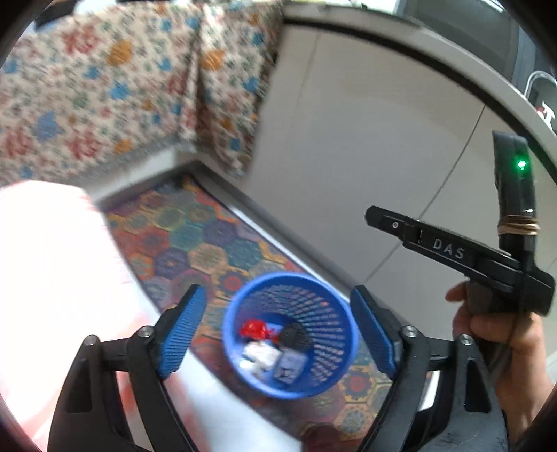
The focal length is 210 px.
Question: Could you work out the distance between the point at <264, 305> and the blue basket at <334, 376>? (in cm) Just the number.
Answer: 25.4

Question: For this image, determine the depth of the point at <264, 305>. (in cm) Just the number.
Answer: 52.0

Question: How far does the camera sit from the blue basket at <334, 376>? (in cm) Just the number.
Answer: 32.8

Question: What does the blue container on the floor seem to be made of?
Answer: Plastic

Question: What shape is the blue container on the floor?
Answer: The blue container is round.

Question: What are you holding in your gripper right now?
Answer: Nothing

